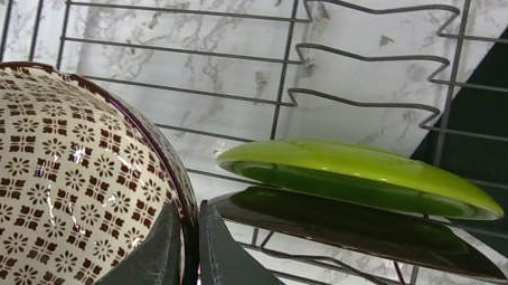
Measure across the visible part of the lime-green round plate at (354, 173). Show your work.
True span ≈ 12.4 cm
Opposite edges: (230, 148), (495, 201)
Span in pixels = √((495 - 230)² + (201 - 148)²) = 270 px
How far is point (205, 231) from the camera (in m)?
0.114
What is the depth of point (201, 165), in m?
0.355
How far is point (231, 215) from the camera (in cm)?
20.3
